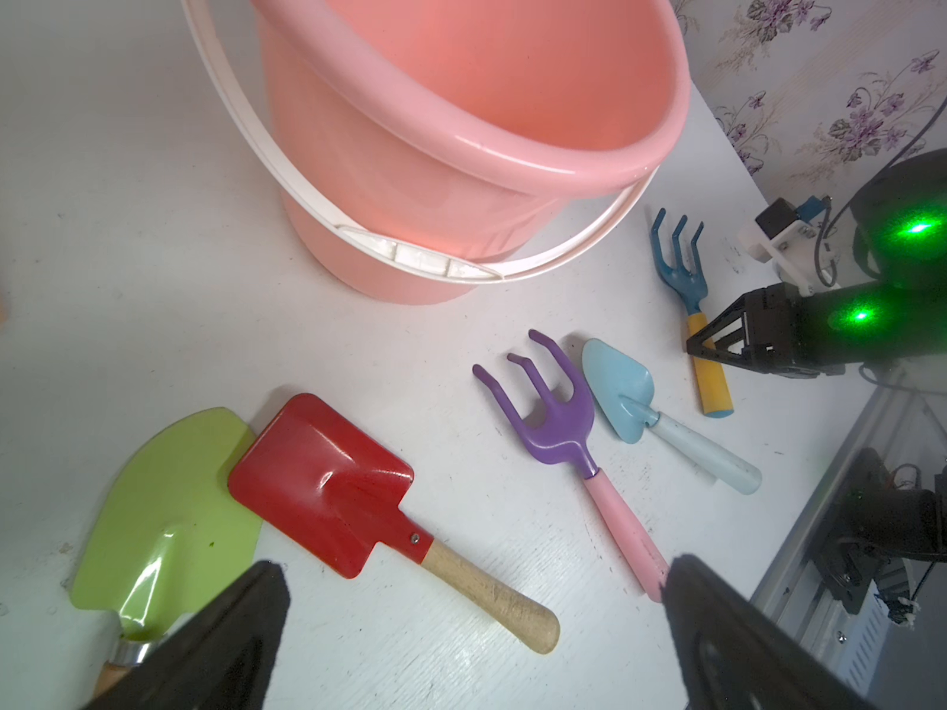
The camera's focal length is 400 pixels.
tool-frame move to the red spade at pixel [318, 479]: Left: 9.3 cm / down: 7.9 cm / forward: 11.3 cm.
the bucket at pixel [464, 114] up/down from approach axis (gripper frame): Up: 9.3 cm.
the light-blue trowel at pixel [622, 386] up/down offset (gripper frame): Down: 10.0 cm.
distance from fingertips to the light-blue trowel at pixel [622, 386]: 29.3 cm.
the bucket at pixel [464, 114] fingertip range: 12.2 cm.
